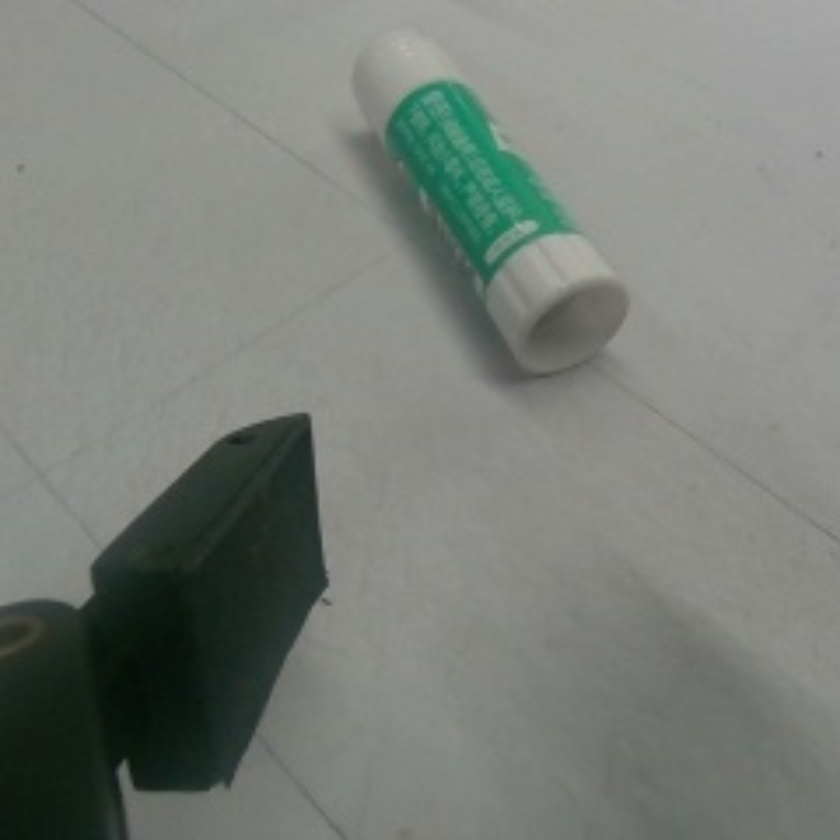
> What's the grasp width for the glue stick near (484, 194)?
Looks like 2.2 cm.
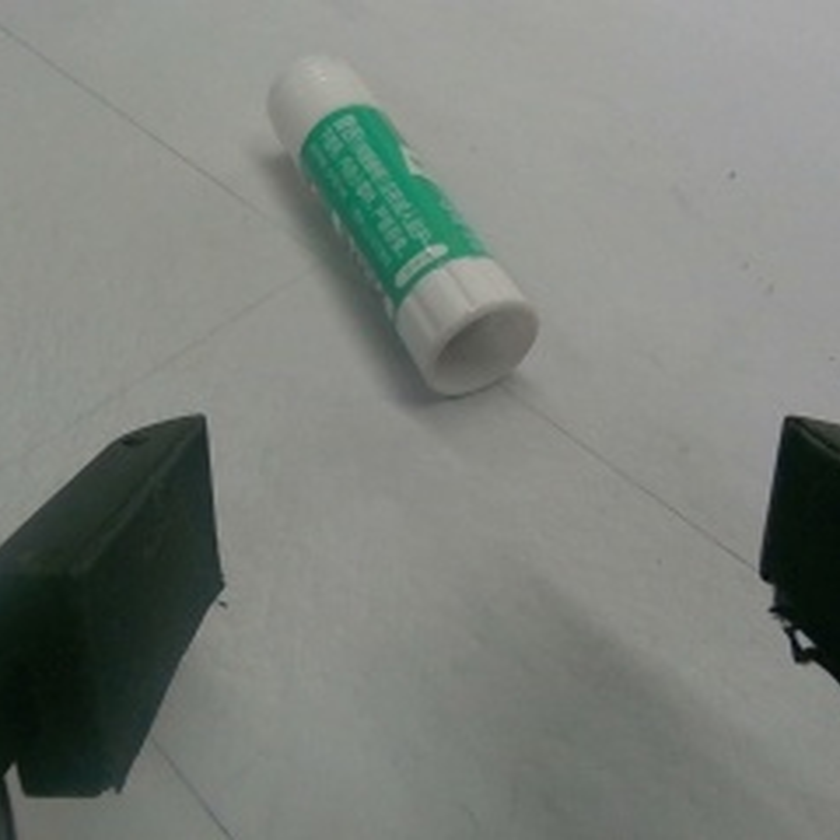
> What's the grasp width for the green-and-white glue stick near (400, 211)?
Looks like 2.3 cm.
